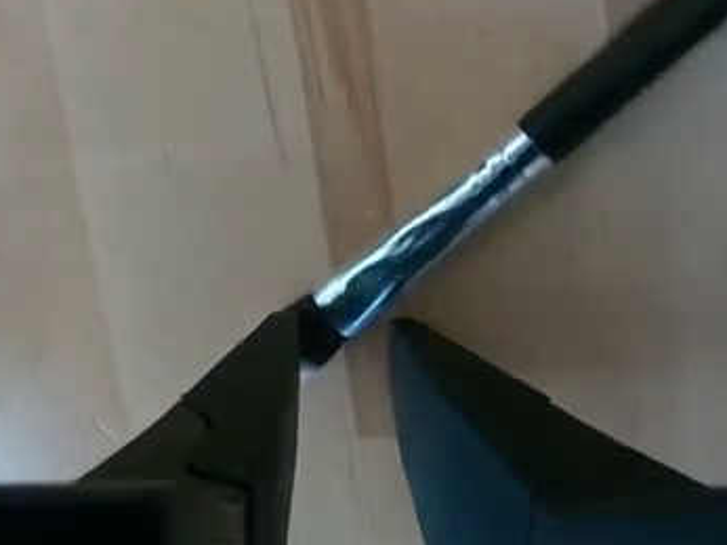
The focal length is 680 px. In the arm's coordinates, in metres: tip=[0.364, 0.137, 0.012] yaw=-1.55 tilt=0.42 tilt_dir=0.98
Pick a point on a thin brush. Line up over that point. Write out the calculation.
Thin brush: pixel (595, 91)
Where the gripper would land: (345, 343)
Error right in the image ≈ 0.035 m
Error up in the image ≈ 0.039 m
Image right, in the arm's axes = (cos(yaw), sin(yaw)) = (cos(-1.55), sin(-1.55)) = (0.021, -1.000)
Image up, in the arm's axes = (-sin(yaw), cos(yaw)) = (1.000, 0.021)
Move = error right × image right + error up × image up = 0.035 × (0.021, -1.000) + 0.039 × (1.000, 0.021) = (0.040, -0.034) m
New position = tip + move = (0.364, 0.137) + (0.040, -0.034) = (0.404, 0.103) m
Length of the move = √(0.040² + (-0.034)²) = 0.052 m
Lined up before moving (within 0.02 m)? 0.052 ≥ 0.02, so no
